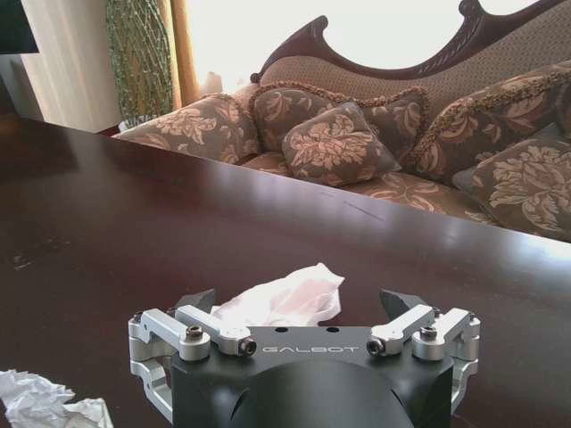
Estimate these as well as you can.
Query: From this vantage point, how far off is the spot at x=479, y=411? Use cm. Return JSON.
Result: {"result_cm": 19.1}
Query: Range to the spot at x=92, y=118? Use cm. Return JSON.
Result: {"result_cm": 248.7}
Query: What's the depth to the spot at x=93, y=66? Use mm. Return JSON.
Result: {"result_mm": 2394}
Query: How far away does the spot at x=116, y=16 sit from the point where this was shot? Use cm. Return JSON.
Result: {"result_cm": 166.2}
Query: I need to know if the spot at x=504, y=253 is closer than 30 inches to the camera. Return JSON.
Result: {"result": true}
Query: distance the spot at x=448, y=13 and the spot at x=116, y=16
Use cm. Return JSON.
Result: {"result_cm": 147.5}
